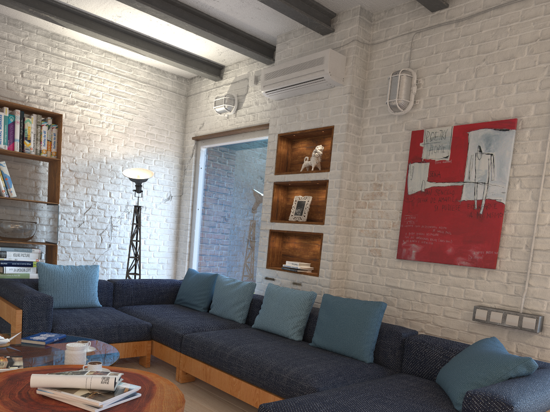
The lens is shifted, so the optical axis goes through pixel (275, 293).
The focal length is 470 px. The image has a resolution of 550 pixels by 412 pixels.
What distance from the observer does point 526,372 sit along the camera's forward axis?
222cm

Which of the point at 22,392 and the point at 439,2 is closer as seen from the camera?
the point at 22,392

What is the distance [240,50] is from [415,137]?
2.00 m

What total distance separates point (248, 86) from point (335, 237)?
7.10 feet

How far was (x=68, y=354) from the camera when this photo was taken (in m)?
2.47

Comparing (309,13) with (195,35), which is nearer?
(309,13)

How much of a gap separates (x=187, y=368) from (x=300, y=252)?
1.55 m

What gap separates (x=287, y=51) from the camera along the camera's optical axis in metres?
4.24

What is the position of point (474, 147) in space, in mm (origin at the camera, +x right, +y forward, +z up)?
(1332, 3126, 975)

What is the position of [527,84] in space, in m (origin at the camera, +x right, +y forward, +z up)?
(1.57, 2.91, 1.30)

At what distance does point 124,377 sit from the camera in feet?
7.44

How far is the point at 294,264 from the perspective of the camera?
4.18 m

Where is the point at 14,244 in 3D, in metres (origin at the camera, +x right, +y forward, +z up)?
(-2.64, 4.75, 0.49)

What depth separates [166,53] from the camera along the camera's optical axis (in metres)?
4.82

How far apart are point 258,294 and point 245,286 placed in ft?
0.74

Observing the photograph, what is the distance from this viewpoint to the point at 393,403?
232cm

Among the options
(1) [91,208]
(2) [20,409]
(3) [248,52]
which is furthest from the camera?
(1) [91,208]

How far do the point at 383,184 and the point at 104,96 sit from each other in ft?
11.0

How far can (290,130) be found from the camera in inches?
166

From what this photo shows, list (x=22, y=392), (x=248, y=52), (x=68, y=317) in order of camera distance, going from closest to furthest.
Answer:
1. (x=22, y=392)
2. (x=68, y=317)
3. (x=248, y=52)

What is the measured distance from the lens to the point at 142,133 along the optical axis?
5.48 meters

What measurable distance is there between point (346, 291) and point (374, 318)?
89 cm

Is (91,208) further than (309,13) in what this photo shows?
Yes
